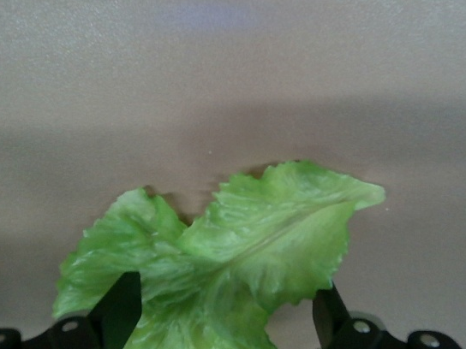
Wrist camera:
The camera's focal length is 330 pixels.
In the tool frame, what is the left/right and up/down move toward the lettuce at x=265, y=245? Centering the claw on the lettuce at x=265, y=245 means moving it 2 cm right and 3 cm up.
